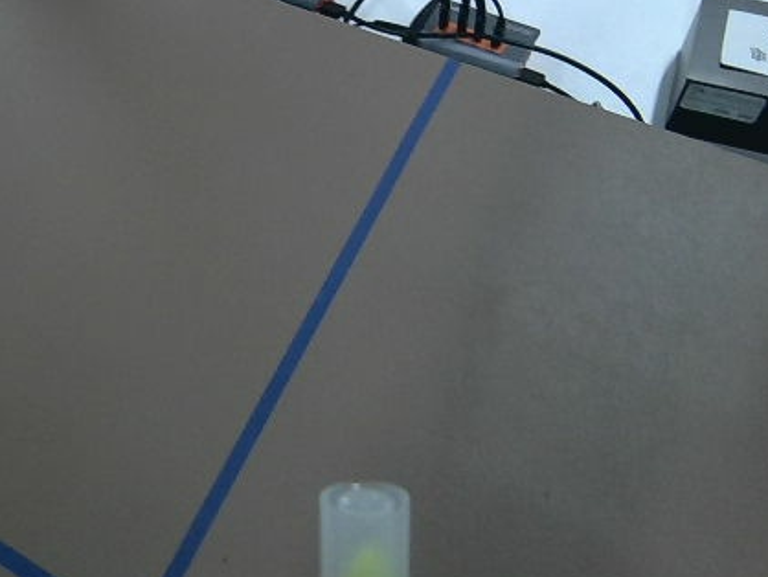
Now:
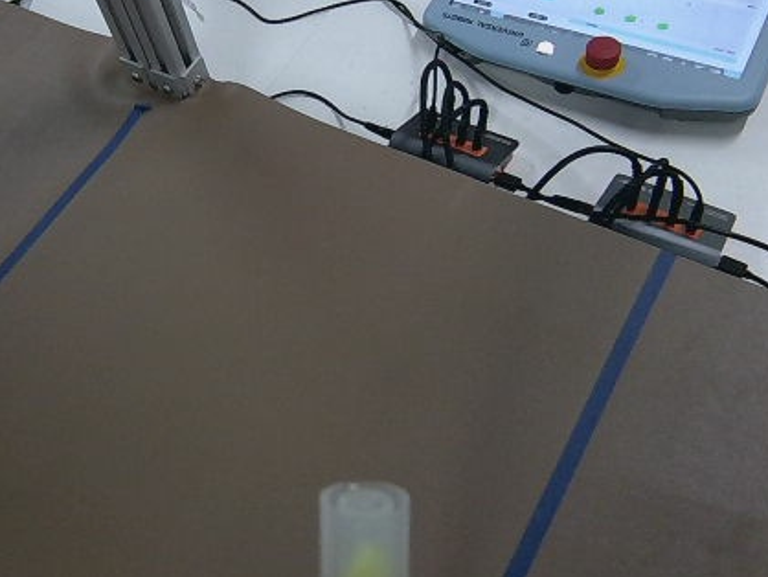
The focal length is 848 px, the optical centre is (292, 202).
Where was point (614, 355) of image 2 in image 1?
[398, 156]
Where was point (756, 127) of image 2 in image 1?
out of view
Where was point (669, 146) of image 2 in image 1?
out of view
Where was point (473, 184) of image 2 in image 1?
[281, 8]
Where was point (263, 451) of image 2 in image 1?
[79, 262]
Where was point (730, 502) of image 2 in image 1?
[487, 275]
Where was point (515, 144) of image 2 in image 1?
out of view
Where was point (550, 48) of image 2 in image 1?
out of view
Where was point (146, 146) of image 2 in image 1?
out of view
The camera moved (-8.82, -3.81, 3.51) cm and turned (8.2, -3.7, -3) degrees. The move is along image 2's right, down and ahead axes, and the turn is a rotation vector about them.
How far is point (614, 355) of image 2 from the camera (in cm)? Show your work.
Same point in image 1: (398, 156)
Lens distortion: small
Corrected for the turn = (398, 156) rotated by (-8.2, 3.7, 3) degrees = (454, 285)
Shift in x = 454 - 614 = -160 px
Pixels from centre = 454 - 292 = 162 px
Depth = (focal length * move right - pixels from centre * move ahead) / shift = (848 * (-8.82) - 162 * 3.51) / (-160) = (-7479.36 - 568.62) / (-160) = -8047.98 / (-160) = 50.3 cm
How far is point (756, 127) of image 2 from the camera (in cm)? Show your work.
Same point in image 1: out of view, so can't triangulate
Estimated depth: about 69.7 cm
